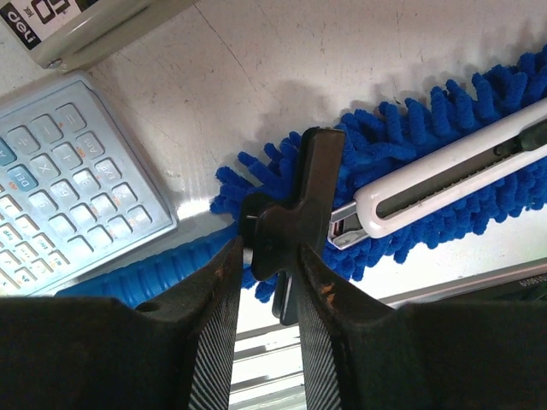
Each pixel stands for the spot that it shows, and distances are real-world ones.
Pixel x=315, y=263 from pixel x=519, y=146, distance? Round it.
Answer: 13 centimetres.
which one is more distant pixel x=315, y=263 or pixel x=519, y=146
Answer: Pixel x=519, y=146.
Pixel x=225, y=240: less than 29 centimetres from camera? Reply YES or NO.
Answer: YES.
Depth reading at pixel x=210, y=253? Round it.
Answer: 17 centimetres.
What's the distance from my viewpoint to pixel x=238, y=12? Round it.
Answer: 15 centimetres.
